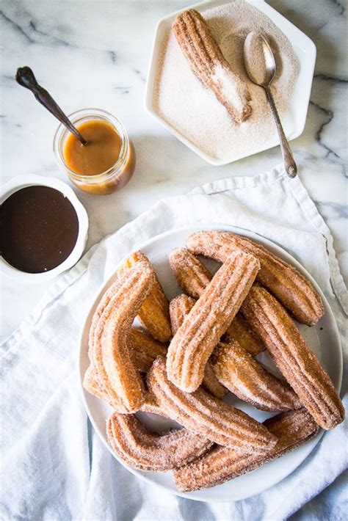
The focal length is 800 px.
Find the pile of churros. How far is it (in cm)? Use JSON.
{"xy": [209, 360], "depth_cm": 72.2}
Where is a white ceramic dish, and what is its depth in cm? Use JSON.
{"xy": [313, 335], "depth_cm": 75.4}
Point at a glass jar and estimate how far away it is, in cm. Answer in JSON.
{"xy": [114, 171], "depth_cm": 75.9}
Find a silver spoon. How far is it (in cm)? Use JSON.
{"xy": [263, 79], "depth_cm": 79.1}
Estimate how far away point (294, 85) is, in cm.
79.3
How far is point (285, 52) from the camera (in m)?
0.794
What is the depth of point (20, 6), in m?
0.833
